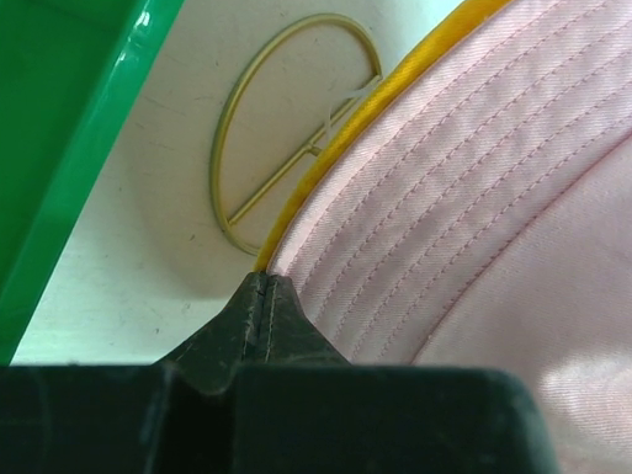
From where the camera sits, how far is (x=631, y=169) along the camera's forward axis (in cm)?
14.8

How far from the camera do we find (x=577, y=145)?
146 millimetres

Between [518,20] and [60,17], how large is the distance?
12.0cm

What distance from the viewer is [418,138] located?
13.8cm

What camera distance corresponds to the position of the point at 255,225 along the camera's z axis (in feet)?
0.925

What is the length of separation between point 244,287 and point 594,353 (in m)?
0.112

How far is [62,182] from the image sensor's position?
4.41 inches

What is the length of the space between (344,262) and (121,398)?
11.6cm

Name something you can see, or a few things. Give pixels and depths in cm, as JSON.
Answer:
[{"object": "stacked hats", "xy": [408, 166], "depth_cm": 14.0}]

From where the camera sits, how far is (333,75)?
276mm

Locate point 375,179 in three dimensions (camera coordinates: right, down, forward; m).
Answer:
(0.017, -0.017, 0.140)

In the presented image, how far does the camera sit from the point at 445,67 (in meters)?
0.132

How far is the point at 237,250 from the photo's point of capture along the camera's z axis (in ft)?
0.916

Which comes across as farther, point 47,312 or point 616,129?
point 47,312

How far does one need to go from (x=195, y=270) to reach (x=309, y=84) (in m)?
0.119

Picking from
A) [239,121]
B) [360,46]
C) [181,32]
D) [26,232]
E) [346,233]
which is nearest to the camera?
[26,232]

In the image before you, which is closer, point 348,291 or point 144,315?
point 348,291

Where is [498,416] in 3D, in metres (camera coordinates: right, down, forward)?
(0.012, 0.012, 0.033)
